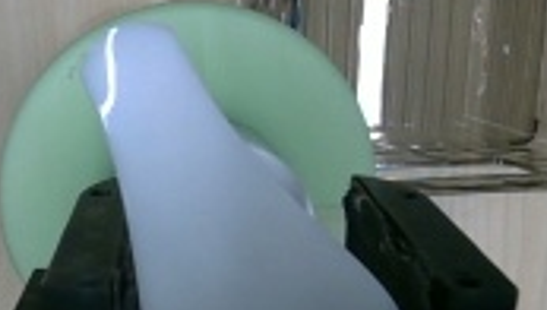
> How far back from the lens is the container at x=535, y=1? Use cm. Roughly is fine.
35 cm
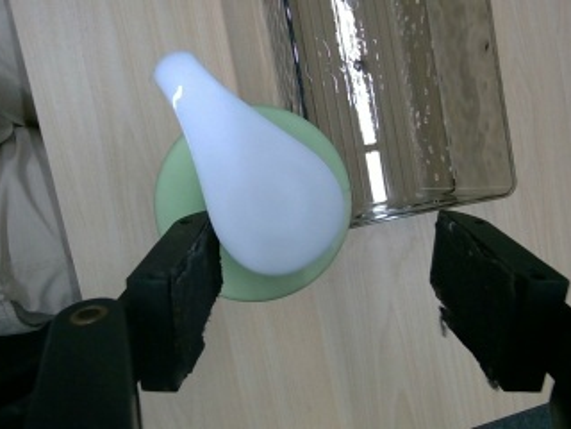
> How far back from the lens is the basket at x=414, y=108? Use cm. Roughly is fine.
35 cm
